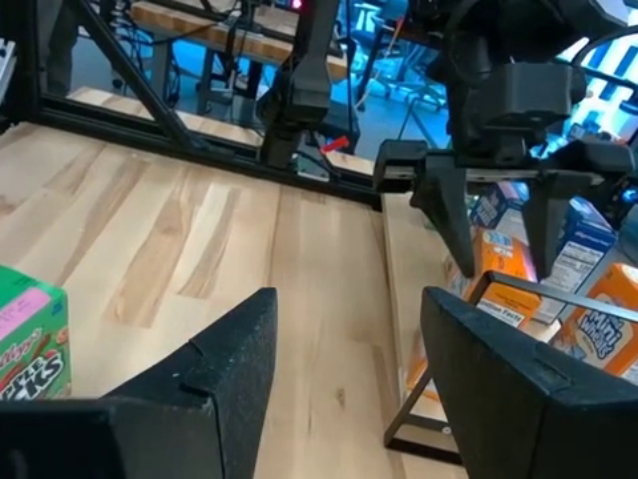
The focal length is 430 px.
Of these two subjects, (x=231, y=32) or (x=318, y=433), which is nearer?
(x=318, y=433)

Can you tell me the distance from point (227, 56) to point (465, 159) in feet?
4.43

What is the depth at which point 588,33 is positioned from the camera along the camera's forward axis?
291 millimetres

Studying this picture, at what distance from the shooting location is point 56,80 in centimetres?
62.7

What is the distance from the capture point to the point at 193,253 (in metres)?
0.47

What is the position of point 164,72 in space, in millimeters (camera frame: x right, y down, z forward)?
(-568, -612, 1583)

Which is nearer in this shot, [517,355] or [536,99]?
[517,355]

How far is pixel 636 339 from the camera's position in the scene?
314 millimetres

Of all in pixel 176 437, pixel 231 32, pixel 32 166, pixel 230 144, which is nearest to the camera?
pixel 176 437

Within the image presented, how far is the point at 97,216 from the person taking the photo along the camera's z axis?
481 mm

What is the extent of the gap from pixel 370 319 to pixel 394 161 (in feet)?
0.69

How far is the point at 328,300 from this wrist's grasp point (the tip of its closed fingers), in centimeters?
36.9

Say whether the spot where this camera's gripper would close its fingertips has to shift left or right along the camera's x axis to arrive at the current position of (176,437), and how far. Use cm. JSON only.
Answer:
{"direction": "left", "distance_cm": 2.6}

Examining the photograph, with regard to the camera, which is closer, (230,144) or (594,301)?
(594,301)

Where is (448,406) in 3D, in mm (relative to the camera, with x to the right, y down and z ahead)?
(27, 35, 91)

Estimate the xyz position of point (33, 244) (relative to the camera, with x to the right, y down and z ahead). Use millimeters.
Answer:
(-277, 4, 419)

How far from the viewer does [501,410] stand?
0.07 m

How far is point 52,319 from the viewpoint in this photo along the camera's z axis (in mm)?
230

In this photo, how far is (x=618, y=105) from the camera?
142.41 inches

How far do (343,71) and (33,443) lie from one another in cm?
167.9

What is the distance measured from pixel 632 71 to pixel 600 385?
15.605ft

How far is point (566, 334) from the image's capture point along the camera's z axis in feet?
1.25

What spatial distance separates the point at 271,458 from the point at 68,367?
151mm

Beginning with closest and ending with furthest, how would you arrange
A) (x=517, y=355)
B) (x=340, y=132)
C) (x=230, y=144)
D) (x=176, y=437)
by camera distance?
(x=176, y=437)
(x=517, y=355)
(x=230, y=144)
(x=340, y=132)

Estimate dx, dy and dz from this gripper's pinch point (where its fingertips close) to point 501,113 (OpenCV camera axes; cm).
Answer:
(10.9, -10.0, 17.3)

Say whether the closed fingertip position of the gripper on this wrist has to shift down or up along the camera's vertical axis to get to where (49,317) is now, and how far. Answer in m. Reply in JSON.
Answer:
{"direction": "down", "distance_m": 0.023}

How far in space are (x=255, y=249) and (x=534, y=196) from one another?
30.3 cm
